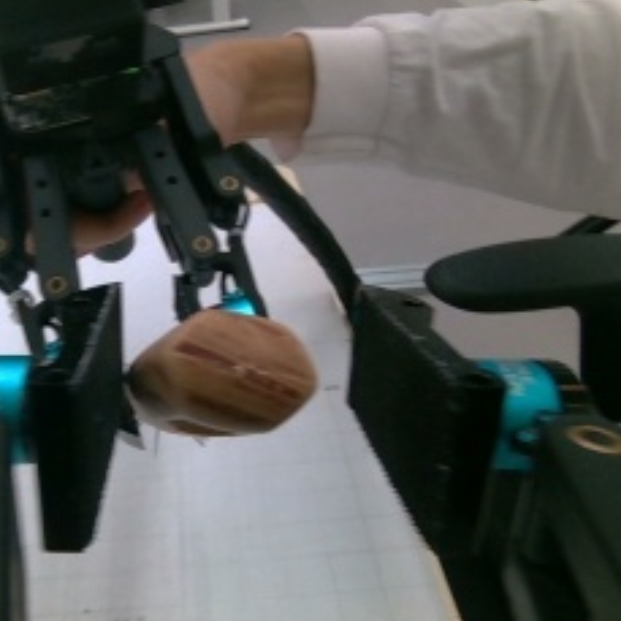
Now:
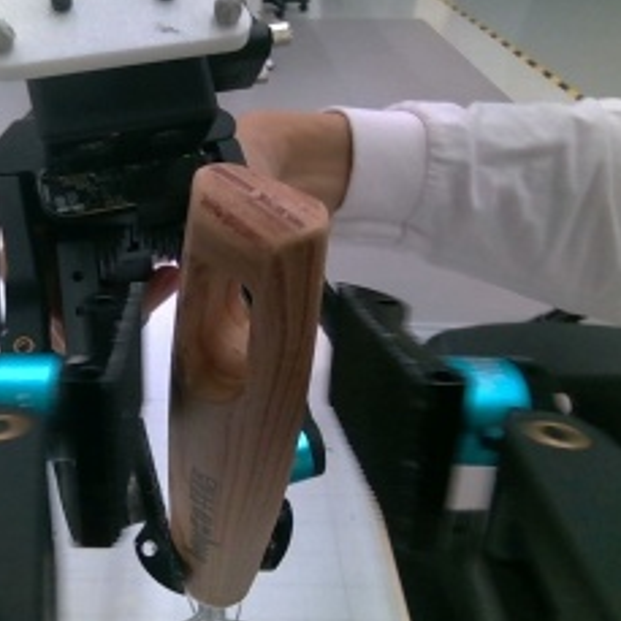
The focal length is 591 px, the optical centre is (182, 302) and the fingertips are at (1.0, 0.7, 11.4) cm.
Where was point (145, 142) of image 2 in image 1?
[86, 52]
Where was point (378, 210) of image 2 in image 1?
[347, 124]
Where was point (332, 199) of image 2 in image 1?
[299, 119]
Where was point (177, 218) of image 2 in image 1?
[131, 127]
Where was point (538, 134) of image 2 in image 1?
[502, 31]
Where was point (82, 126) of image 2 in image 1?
[29, 37]
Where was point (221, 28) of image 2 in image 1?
out of view
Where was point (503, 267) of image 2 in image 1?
[480, 169]
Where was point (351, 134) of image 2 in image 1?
[311, 51]
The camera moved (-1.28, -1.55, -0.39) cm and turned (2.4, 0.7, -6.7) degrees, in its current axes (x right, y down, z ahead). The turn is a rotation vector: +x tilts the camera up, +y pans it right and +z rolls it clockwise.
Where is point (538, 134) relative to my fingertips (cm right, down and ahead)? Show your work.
In image 1: (502, 31)
Lens distortion: small
Without the rotation = (502, 31) rotated by (-2.4, -0.7, 6.7) degrees = (515, 100)
Parallax in y = 100 − 134 = -34 px
Pixels from centre = 100 − 302 = -202 px
Depth = (focal length × move down − pixels from centre × move ahead) / parallax = (591 × (-1.55) − (-202) × (-0.39)) / (-34) = (-916.05 − 78.78) / (-34) = -994.83 / (-34) = 29.3 cm
Right of the camera ≈ 17.8 cm
Down from the camera ≈ -8.5 cm
Offset = (right, down, depth) − fingertips = (17.8, -8.5, 29.3) − (1.0, 0.7, 11.4) = (16.8, -9.2, 17.9) cm
Between the fingers? no
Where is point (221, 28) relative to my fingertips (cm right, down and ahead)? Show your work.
In image 1: out of view, so can't triangulate
Depth by eye ≈ 16.1 cm
Right of the camera = (x − centre x) × depth / focal length = (221 − 182) × 16.1 / 591 = 1.1 cm
Down from the camera = (y − centre y) × depth / focal length = (28 − 302) × 16.1 / 591 = -7.5 cm
Offset = (right, down, depth) − fingertips = (1.1, -7.5, 16.1) − (1.0, 0.7, 11.4) = (0.1, -8.2, 4.7) cm
Between the fingers? no
